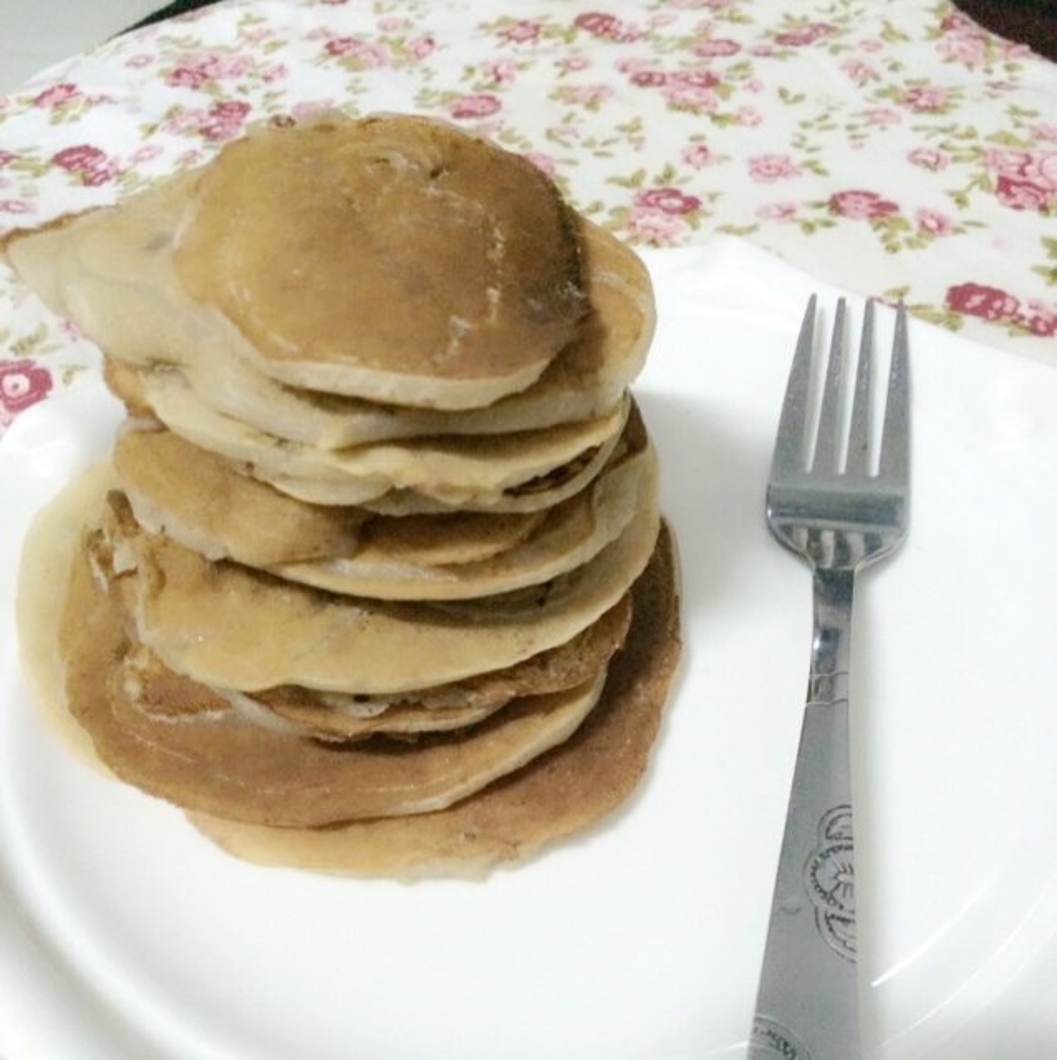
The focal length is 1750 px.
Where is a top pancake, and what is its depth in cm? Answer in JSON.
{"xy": [385, 259], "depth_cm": 25.5}
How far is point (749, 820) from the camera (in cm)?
28.9
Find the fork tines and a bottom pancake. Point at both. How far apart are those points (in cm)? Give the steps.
Fork tines: at (830, 406), depth ~ 35.4 cm
Bottom pancake: at (416, 833), depth ~ 28.7 cm
Offset across the image ~ 10.9 cm
Depth offset = 35.4 - 28.7 = 6.7 cm
Straight-line distance = sqrt(offset across the image**2 + depth offset**2) = sqrt(10.9**2 + 6.7**2) = 12.8 cm
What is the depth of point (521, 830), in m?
0.288
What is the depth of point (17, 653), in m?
0.310
